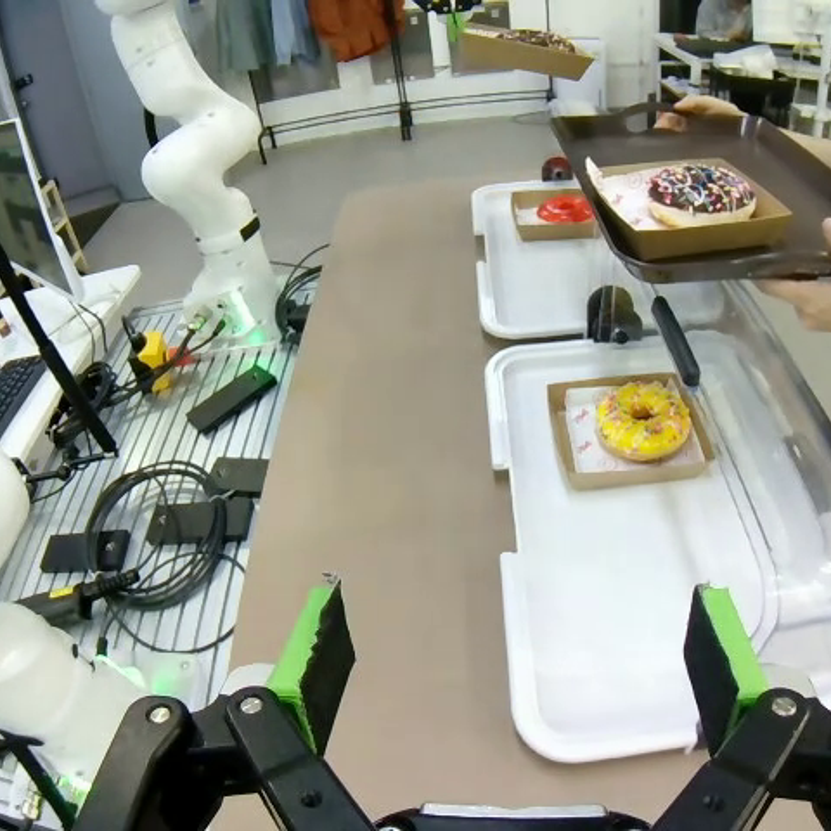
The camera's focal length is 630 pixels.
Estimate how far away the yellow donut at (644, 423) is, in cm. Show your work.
Real size ≈ 9.2 cm
Edge pixels: (598, 422), (689, 422)
Size in the image = 689 - 598 = 91 px
Distance = focal length × real size / size in the image = 630 × 9.2 / 91 = 63.7 cm
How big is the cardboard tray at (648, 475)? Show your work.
Real size ≈ 15.2 cm
Edge pixels: (554, 439), (703, 421)
Size in the image = √((703 - 554)² + (439 - 421)²) = 150 px
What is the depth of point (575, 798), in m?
0.389
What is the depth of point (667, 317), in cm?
44.4
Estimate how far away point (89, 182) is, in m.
3.797
